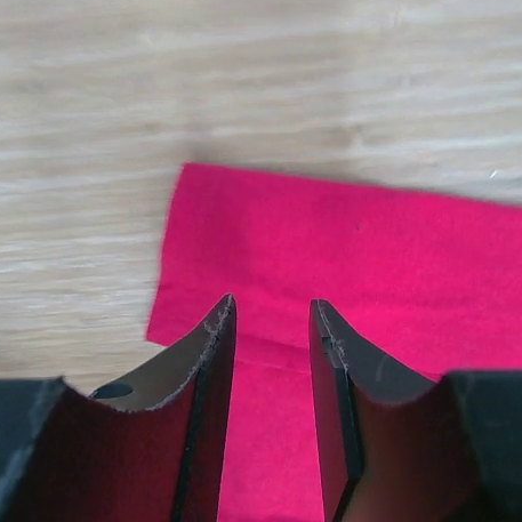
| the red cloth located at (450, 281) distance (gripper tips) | 12.5 centimetres. |
